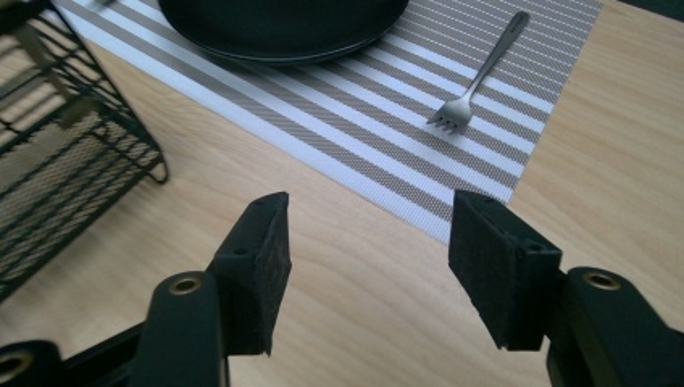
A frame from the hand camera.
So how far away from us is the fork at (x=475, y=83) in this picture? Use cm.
27.0 cm

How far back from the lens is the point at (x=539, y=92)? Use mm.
272 mm

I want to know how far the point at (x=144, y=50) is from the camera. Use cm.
28.5 cm

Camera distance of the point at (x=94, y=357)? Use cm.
6.1 cm

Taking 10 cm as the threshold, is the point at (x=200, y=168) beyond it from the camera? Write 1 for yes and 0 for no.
1

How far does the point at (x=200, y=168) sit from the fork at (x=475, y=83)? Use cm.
21.2 cm

